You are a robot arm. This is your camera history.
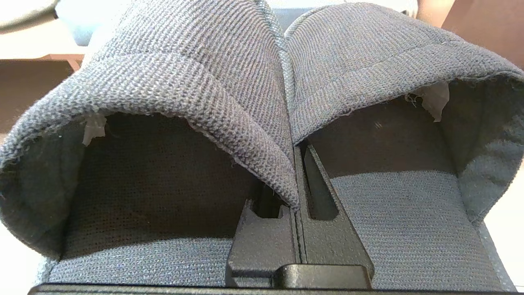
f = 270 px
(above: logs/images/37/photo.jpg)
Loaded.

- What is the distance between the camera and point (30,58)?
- 584 millimeters
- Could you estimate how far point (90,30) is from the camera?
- 556 millimeters
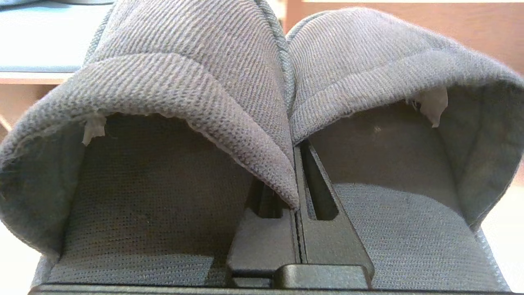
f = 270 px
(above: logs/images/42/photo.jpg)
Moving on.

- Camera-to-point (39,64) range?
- 668 millimeters
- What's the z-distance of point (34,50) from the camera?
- 670 millimeters
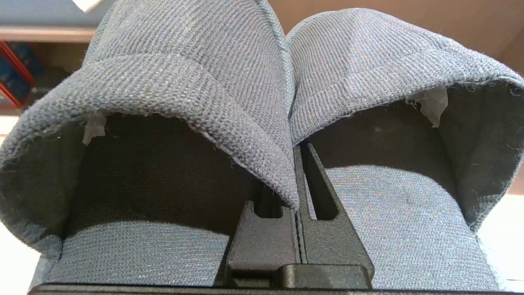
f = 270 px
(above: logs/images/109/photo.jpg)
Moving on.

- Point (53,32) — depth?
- 555 millimeters
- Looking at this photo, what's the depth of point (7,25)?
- 559 millimeters
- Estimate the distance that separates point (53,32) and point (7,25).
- 99 millimeters
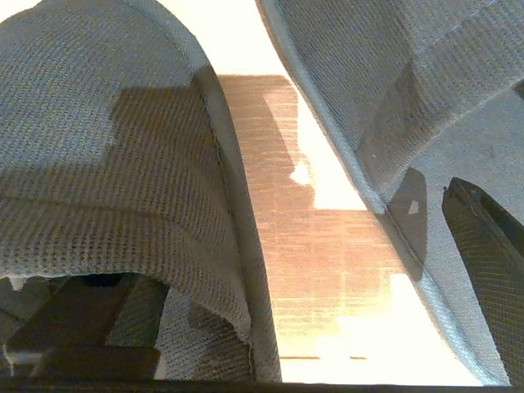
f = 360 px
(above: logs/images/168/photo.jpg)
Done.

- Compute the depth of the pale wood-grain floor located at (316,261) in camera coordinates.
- 170 millimeters
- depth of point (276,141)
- 172 millimeters
